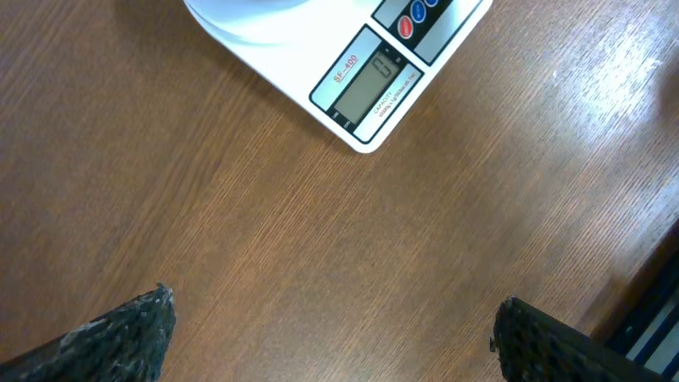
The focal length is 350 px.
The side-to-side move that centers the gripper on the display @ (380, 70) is 3 centimetres right.
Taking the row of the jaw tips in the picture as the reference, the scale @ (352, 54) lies above it.
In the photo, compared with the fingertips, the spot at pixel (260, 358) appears lower.
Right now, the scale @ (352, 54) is 20 centimetres from the gripper tips.
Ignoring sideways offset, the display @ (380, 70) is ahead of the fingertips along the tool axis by 19 centimetres.
